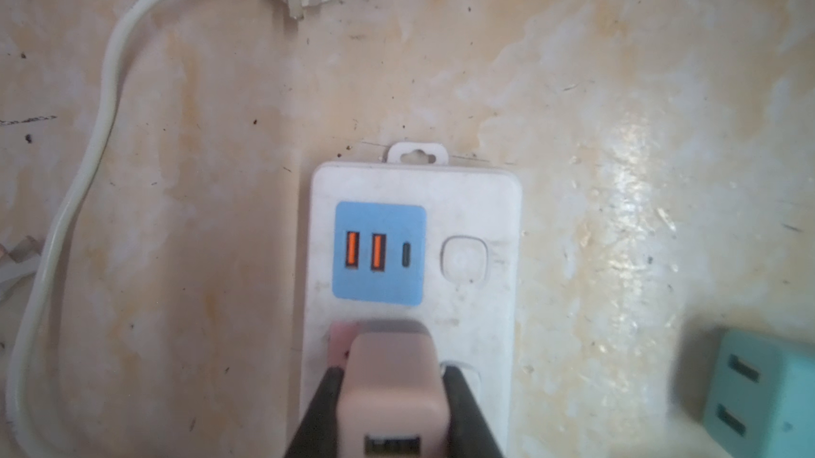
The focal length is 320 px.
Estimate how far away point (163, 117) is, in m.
0.167
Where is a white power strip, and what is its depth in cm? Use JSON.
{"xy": [368, 200], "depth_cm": 11.8}
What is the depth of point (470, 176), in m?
0.112
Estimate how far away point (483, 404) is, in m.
0.112
